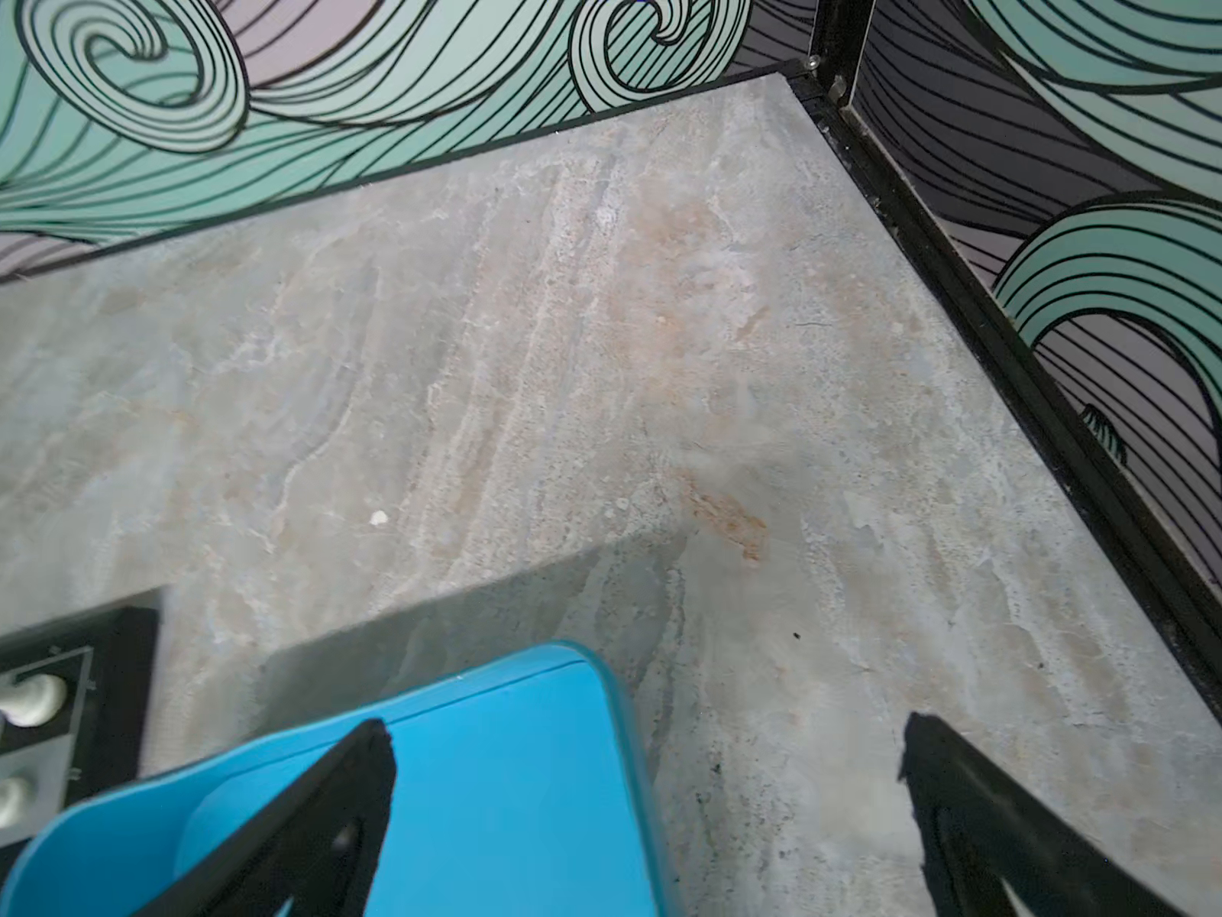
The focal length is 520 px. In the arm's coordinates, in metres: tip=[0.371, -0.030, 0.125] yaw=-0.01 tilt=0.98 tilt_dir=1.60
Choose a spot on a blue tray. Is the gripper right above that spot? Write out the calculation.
Blue tray: pixel (520, 832)
Where the gripper would land: (656, 754)
Error right in the picture ≈ -0.052 m
Error up in the picture ≈ -0.024 m
Picture right, in the arm's axes = (cos(yaw), sin(yaw)) = (cos(-0.01), sin(-0.01)) = (1.000, -0.010)
Picture up, in the arm's axes = (-sin(yaw), cos(yaw)) = (0.010, 1.000)
Move = error right × picture right + error up × picture up = -0.052 × (1.000, -0.010) + (-0.024) × (0.010, 1.000) = (-0.052, -0.023) m
Goal = tip + move = (0.371, -0.030) + (-0.052, -0.023) = (0.319, -0.053) m
Distance to move = √((-0.052)² + (-0.023)²) = 0.057 m
Lined up (within 0.02 m)? 0.057 ≥ 0.02, so no
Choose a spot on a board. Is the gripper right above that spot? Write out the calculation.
Board: pixel (77, 756)
Where the gripper would land: (656, 754)
Error right in the picture ≈ -0.232 m
Error up in the picture ≈ 0.001 m
Picture right, in the arm's axes = (cos(yaw), sin(yaw)) = (cos(-0.01), sin(-0.01)) = (1.000, -0.010)
Picture up, in the arm's axes = (-sin(yaw), cos(yaw)) = (0.010, 1.000)
Move = error right × picture right + error up × picture up = -0.232 × (1.000, -0.010) + 0.001 × (0.010, 1.000) = (-0.232, 0.003) m
Goal = tip + move = (0.371, -0.030) + (-0.232, 0.003) = (0.139, -0.027) m
Distance to move = √((-0.232)² + 0.003²) = 0.232 m
Lined up (within 0.02 m)? 0.232 ≥ 0.02, so no
